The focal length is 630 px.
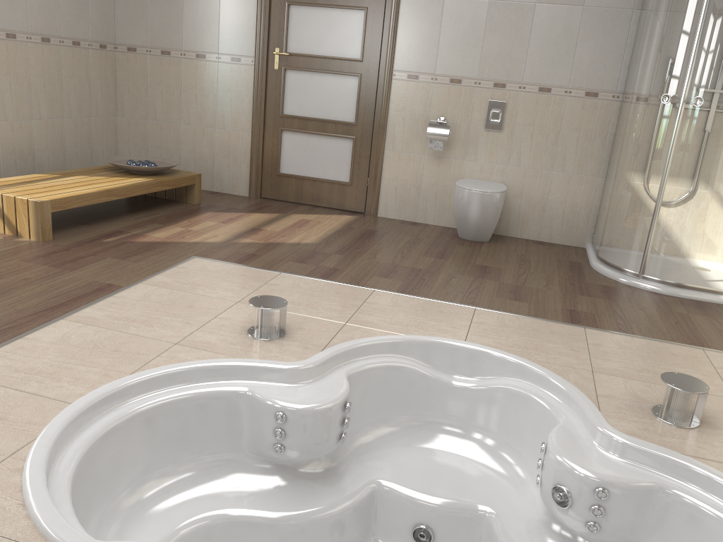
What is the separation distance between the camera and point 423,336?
2.53 meters

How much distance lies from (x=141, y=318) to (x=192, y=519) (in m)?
0.85

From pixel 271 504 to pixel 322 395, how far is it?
396 millimetres

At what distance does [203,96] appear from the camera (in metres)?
4.91

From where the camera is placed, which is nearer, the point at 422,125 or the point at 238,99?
the point at 422,125

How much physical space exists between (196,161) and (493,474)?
12.0 ft

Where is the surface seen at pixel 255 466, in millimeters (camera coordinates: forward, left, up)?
(2188, 371, -682)

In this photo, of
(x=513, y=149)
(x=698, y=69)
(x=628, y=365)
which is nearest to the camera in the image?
(x=628, y=365)

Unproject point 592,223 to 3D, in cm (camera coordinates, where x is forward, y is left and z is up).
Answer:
(437, -161, 33)

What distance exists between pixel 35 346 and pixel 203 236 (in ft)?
5.49

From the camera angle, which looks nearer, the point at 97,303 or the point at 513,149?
the point at 97,303

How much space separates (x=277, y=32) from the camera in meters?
4.64

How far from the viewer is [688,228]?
342cm

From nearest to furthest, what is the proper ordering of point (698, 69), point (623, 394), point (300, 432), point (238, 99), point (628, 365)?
point (300, 432), point (623, 394), point (628, 365), point (698, 69), point (238, 99)

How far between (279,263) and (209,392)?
1352 millimetres

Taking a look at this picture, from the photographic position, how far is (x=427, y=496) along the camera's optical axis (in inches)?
87.4

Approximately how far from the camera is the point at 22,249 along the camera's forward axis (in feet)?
10.4

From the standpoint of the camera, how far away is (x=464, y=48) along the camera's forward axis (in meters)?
4.30

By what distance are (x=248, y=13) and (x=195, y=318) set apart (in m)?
2.98

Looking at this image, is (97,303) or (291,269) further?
(291,269)

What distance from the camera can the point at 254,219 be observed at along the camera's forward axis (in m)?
4.29

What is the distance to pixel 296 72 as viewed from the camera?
4691mm

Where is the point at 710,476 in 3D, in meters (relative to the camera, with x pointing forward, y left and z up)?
(1.77, -0.99, -0.58)
